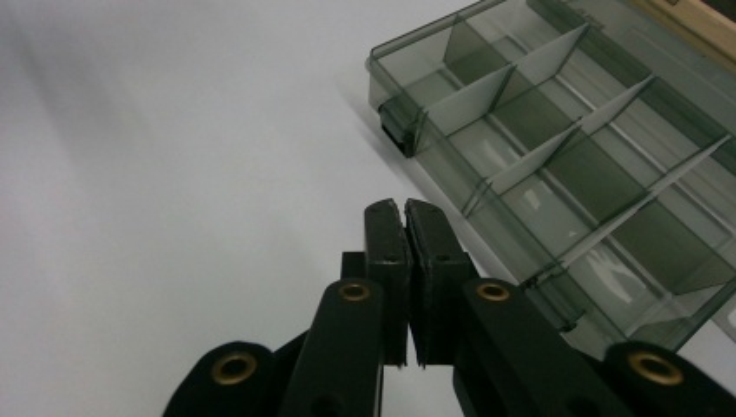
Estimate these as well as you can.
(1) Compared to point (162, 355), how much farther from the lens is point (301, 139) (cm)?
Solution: 5 centimeters
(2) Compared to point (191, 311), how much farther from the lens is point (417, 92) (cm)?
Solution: 6 centimeters
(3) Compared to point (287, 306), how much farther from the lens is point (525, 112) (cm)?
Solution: 3 centimeters
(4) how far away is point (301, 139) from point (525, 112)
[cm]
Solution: 13 centimeters
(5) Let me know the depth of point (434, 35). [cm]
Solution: 23 centimeters
